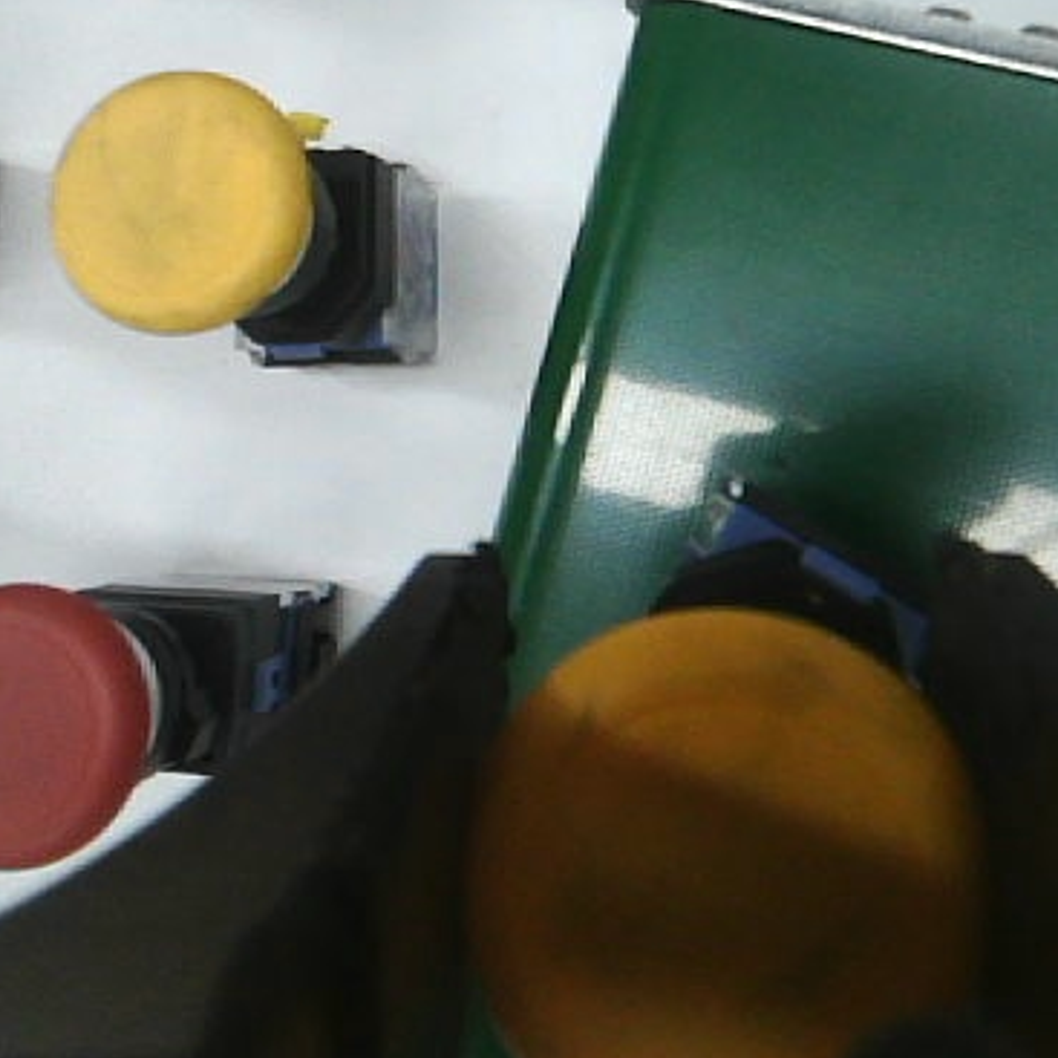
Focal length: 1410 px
Input: To push the yellow button located at [183, 200] toward the round red button cap located at [15, 699], should I put my hand on the right or left side of the yellow button located at [183, 200], as seen from the camera?
[a] right
[b] left
Output: a
Input: If a spotlight sweeping sideways lit the round red button cap located at [15, 699] first and then the yellow button located at [183, 200], which way was it moving, left or right?
[a] left
[b] right
Output: b
